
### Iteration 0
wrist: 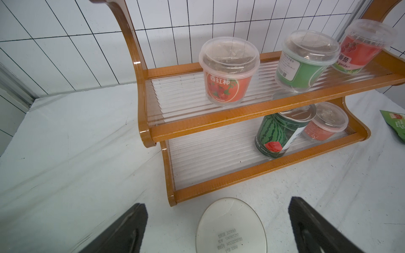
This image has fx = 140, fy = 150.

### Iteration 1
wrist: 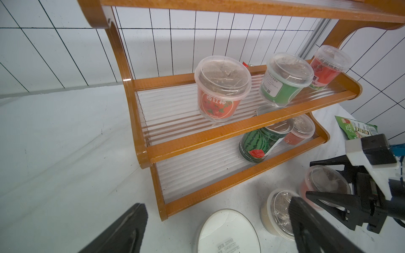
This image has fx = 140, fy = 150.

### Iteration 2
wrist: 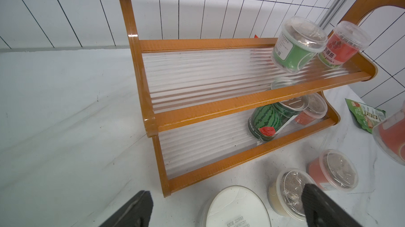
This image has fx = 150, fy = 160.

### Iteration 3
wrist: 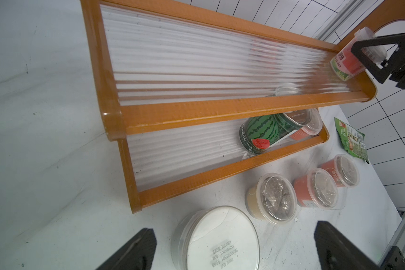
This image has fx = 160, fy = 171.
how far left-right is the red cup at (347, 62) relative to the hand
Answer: Something like 21.6 cm right.
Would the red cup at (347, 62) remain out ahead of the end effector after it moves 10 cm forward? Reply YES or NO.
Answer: YES
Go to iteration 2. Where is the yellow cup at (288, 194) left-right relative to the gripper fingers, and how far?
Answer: 12.0 cm right or so.
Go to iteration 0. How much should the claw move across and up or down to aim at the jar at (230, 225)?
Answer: 2.5 cm right and 9.0 cm down, then it's aligned.
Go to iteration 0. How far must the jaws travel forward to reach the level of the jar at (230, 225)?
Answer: 4.0 cm forward.
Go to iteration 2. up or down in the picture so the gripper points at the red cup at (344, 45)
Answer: Up, in its own frame.
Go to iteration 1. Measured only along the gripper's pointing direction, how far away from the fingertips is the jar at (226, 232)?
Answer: 4.7 cm ahead.
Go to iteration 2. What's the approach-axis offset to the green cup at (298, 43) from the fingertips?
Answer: Approximately 17.7 cm.
